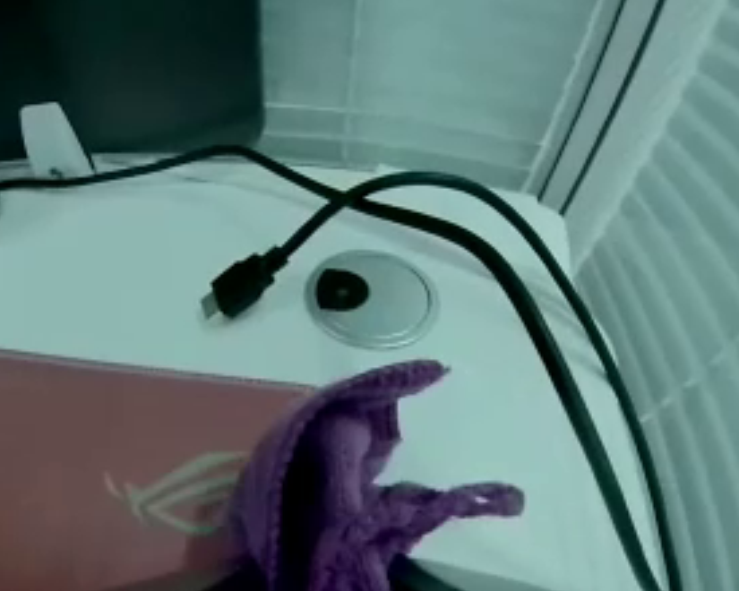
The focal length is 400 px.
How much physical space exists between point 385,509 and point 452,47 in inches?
10.85

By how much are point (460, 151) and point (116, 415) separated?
284 millimetres

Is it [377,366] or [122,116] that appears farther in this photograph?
[122,116]

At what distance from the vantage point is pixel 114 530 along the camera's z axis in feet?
0.360

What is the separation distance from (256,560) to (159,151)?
0.260 meters

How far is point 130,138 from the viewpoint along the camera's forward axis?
23.9cm

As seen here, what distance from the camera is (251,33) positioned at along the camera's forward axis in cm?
20.1

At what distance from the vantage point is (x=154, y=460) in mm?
130

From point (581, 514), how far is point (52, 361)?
24.0cm

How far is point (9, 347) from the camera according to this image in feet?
0.501

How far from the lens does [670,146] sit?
0.781 feet

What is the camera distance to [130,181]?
25.0cm

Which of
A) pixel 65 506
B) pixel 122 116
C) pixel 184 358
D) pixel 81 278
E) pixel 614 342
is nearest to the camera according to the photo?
pixel 65 506

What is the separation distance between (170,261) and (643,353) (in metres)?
0.296

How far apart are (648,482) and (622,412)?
0.036 metres

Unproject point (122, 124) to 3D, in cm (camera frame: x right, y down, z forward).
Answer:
(-15.5, -11.5, 23.1)

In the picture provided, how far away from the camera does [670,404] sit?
211 mm

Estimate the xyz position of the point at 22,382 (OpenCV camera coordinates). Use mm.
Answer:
(-154, 34, 142)

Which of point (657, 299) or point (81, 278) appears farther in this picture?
point (657, 299)

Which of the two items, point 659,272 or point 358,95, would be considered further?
point 358,95

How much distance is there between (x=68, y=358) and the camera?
155 mm

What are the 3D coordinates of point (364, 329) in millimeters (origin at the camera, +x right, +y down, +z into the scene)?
(-2, 15, 189)

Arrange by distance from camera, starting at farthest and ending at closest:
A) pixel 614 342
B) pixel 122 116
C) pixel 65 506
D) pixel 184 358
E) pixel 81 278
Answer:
pixel 614 342, pixel 122 116, pixel 81 278, pixel 184 358, pixel 65 506
